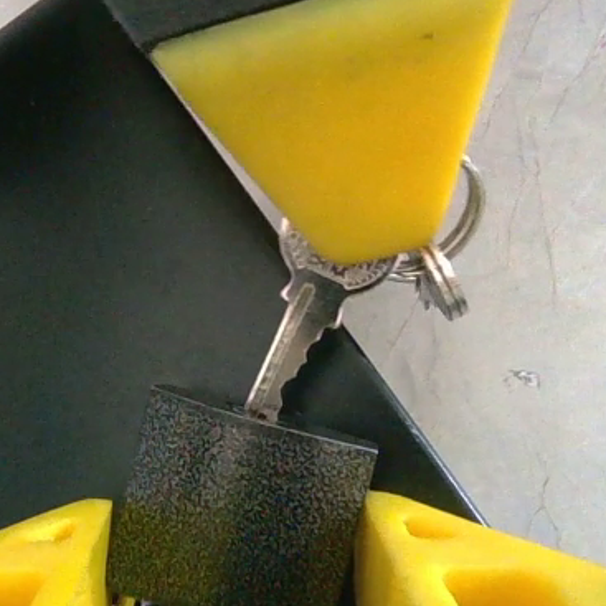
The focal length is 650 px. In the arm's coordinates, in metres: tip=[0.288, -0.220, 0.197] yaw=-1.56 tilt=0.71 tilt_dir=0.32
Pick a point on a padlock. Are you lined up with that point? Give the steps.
Padlock: at (241, 517)
Spot straight below the gripper: (240, 533)
Error right in the picture ≈ 0.003 m
Error up in the picture ≈ 0.003 m
Picture right, in the arm's axes = (cos(yaw), sin(yaw)) = (cos(-1.56), sin(-1.56)) = (0.011, -1.000)
Picture up, in the arm's axes = (-sin(yaw), cos(yaw)) = (1.000, 0.011)
Move = error right · picture right + error up · picture up = 0.003 · (0.011, -1.000) + 0.003 · (1.000, 0.011) = (0.003, -0.003) m
Goal = tip + move = (0.288, -0.220) + (0.003, -0.003) = (0.291, -0.223) m
Length of the move = √(0.003² + (-0.003)²) = 0.004 m
Lined up (within 0.02 m)? 0.004 < 0.02, so yes
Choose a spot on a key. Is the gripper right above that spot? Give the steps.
Key: at (298, 332)
Spot straight below the gripper: (240, 533)
Error right in the picture ≈ 0.008 m
Error up in the picture ≈ 0.029 m
Picture right, in the arm's axes = (cos(yaw), sin(yaw)) = (cos(-1.56), sin(-1.56)) = (0.011, -1.000)
Picture up, in the arm's axes = (-sin(yaw), cos(yaw)) = (1.000, 0.011)
Move = error right · picture right + error up · picture up = 0.008 · (0.011, -1.000) + 0.029 · (1.000, 0.011) = (0.029, -0.008) m
Goal = tip + move = (0.288, -0.220) + (0.029, -0.008) = (0.317, -0.228) m
Length of the move = √(0.029² + (-0.008)²) = 0.030 m
Lined up (within 0.02 m)? 0.030 ≥ 0.02, so no
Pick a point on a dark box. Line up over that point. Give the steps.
Dark box: at (15, 304)
Spot straight below the gripper: (240, 533)
Error right in the picture ≈ -0.042 m
Error up in the picture ≈ 0.035 m
Picture right, in the arm's axes = (cos(yaw), sin(yaw)) = (cos(-1.56), sin(-1.56)) = (0.011, -1.000)
Picture up, in the arm's axes = (-sin(yaw), cos(yaw)) = (1.000, 0.011)
Move = error right · picture right + error up · picture up = -0.042 · (0.011, -1.000) + 0.035 · (1.000, 0.011) = (0.035, 0.042) m
Goal = tip + move = (0.288, -0.220) + (0.035, 0.042) = (0.323, -0.178) m
Length of the move = √(0.035² + 0.042²) = 0.055 m
Lined up already (within 0.02 m)? 0.055 ≥ 0.02, so no
